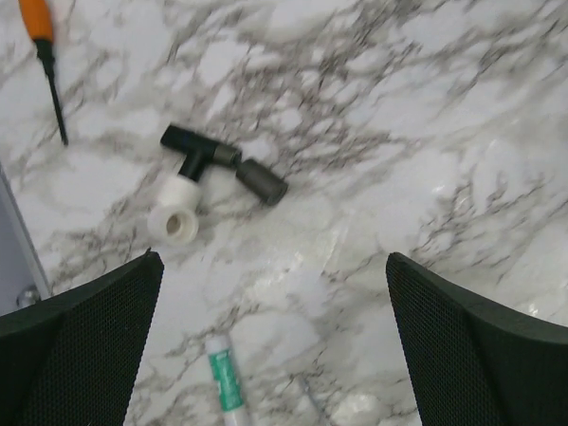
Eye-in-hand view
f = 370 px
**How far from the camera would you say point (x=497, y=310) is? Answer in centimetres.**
8.7 cm

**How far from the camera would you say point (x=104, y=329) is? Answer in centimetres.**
10.5 cm

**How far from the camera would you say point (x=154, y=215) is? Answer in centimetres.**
31.3 cm

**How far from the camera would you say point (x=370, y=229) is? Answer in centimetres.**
32.0 cm

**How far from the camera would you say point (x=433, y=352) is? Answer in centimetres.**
10.2 cm

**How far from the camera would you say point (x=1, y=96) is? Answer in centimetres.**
42.3 cm

